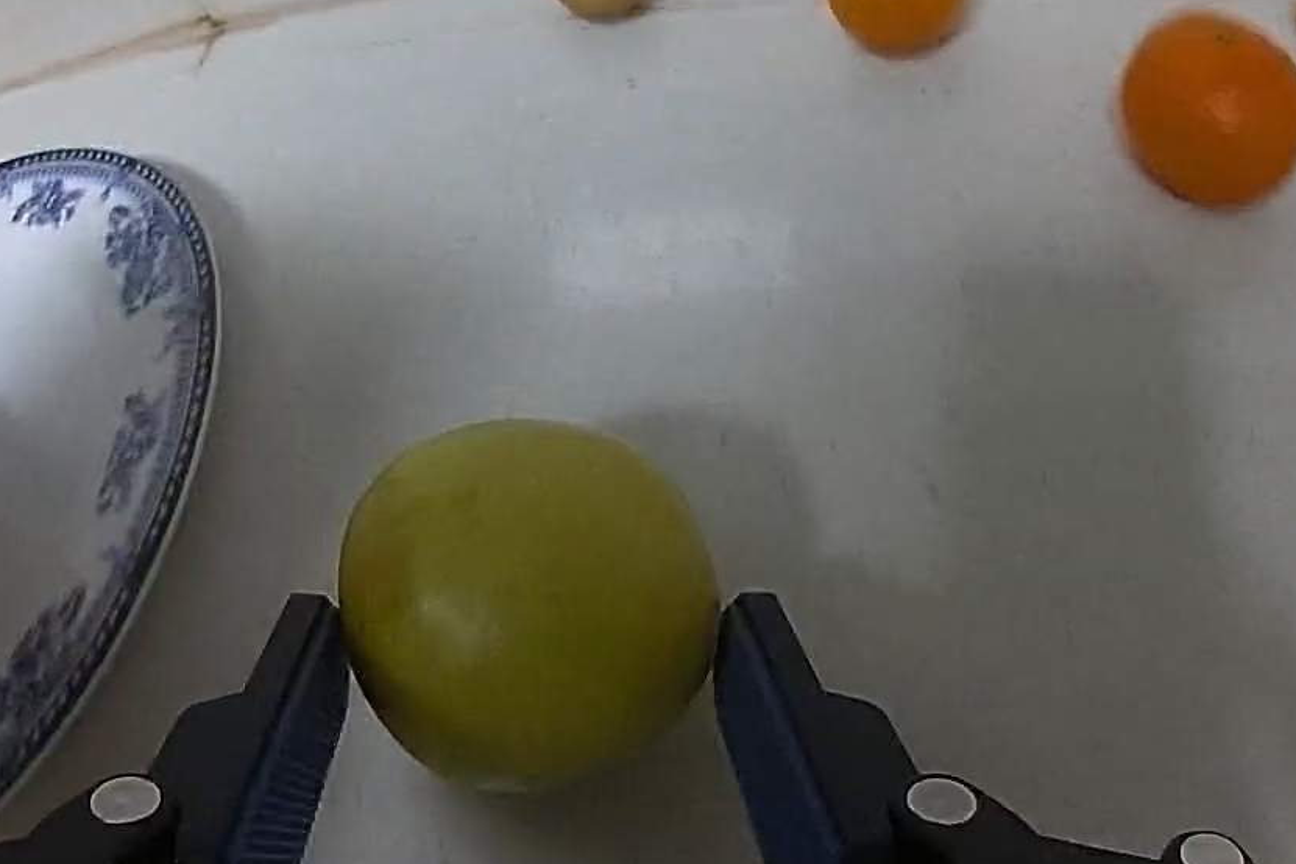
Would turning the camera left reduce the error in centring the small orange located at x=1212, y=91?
no
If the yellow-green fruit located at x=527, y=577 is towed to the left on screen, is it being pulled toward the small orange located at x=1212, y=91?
no
